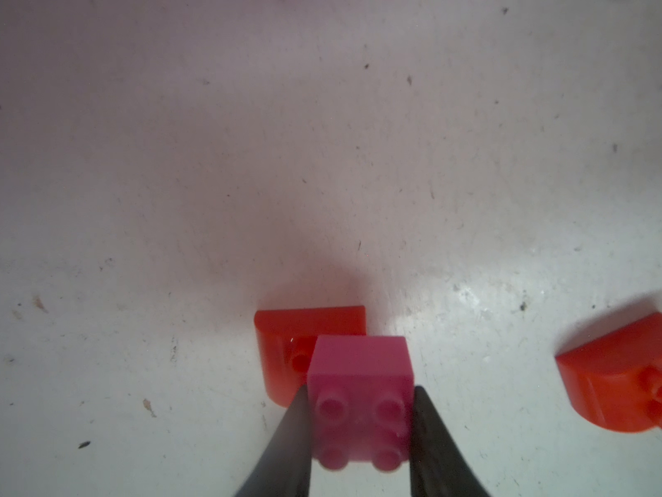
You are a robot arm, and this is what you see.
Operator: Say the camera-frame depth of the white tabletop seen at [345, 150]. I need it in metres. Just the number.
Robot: 0.101
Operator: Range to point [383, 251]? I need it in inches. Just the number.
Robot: 4.4
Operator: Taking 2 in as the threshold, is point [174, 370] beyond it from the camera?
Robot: Yes.
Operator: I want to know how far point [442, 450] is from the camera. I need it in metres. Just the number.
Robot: 0.065
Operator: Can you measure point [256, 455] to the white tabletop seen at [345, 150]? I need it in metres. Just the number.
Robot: 0.149
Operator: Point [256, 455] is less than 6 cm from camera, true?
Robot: No.
